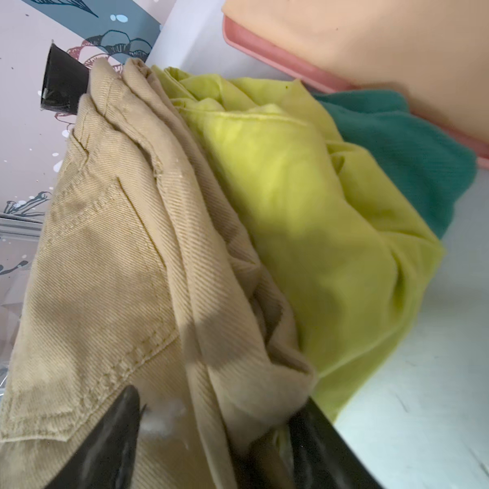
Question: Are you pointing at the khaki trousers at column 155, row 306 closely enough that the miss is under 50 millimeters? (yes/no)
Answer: Yes

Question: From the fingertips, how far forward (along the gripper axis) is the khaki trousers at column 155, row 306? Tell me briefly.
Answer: 46 millimeters in the pointing direction.

